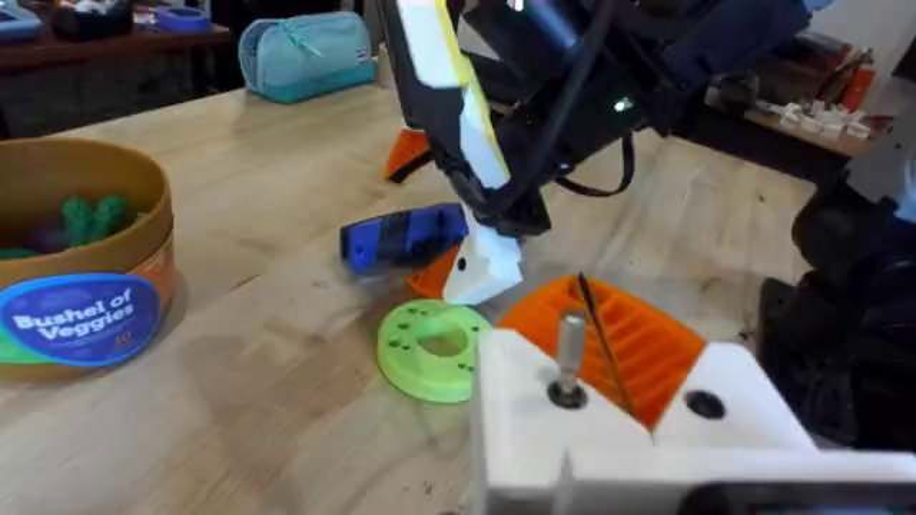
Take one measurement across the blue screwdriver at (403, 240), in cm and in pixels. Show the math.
True size ≈ 4.9 cm
Edge pixels: (397, 211), (409, 266)
Apparent size = √((409 − 397)² + (266 − 211)²) = 56 px
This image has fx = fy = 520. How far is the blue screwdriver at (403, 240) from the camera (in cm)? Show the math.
Depth = focal length × true size ÷ apparent size = 520 × 4.9 ÷ 56 = 45.5 cm
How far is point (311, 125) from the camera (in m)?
0.68
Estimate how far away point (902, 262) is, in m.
0.36
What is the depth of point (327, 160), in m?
0.60
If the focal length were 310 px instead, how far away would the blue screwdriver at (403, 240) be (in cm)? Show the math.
Depth = focal length × true size ÷ apparent size = 310 × 4.9 ÷ 56 = 27.1 cm
